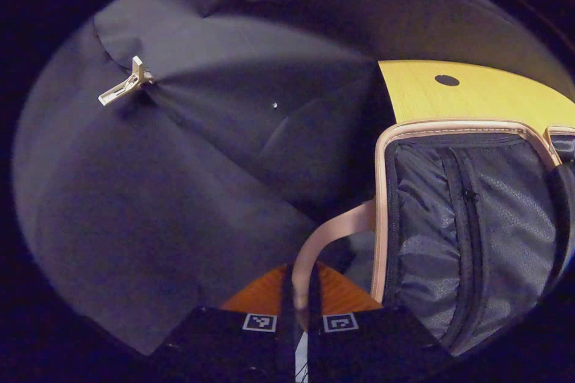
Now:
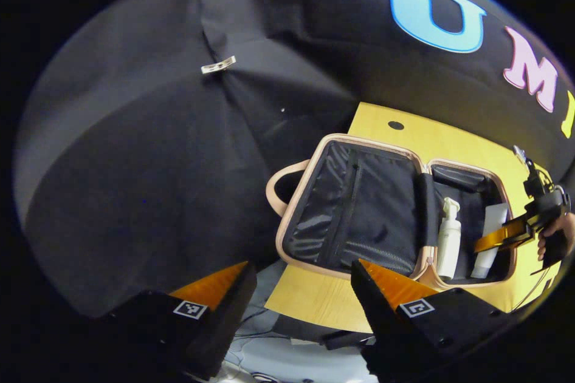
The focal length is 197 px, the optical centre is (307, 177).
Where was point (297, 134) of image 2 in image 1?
[311, 129]
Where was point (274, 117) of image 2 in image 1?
[267, 119]
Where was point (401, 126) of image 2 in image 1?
[454, 80]
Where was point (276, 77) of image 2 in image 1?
[240, 62]
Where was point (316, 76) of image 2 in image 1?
[301, 42]
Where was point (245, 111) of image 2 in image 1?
[216, 129]
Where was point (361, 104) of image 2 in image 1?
[382, 64]
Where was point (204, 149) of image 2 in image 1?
[179, 210]
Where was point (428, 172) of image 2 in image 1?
[558, 160]
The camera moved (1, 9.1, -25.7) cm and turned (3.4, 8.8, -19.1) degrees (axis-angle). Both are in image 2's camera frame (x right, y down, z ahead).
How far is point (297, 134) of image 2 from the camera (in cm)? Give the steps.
Match in image 1: (311, 129)
Lens distortion: too large to triangulate
Depth by eye ≈ 80.4 cm
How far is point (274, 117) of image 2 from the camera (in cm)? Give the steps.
Match in image 1: (267, 119)
Lens distortion: too large to triangulate
Depth by eye ≈ 70.0 cm
